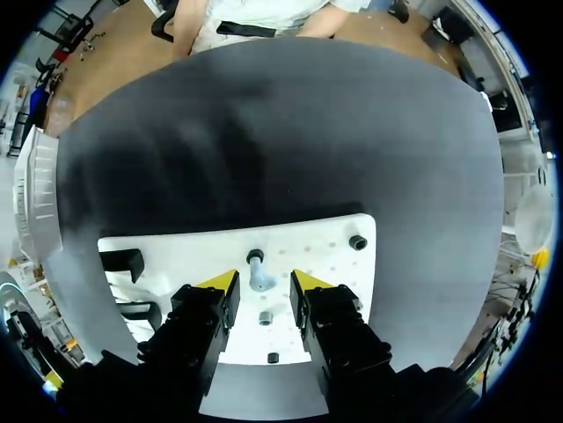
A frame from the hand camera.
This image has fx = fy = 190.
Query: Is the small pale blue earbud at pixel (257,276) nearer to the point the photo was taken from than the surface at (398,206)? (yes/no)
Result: yes
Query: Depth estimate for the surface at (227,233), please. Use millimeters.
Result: I'd estimate 141 mm.
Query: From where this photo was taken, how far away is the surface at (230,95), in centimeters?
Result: Its depth is about 14.2 cm.
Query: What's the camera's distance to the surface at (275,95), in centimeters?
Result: Estimated at 14.1 cm.
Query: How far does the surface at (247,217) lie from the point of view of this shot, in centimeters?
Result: I'd say 14.8 cm.
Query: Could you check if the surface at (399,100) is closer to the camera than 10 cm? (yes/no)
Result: no
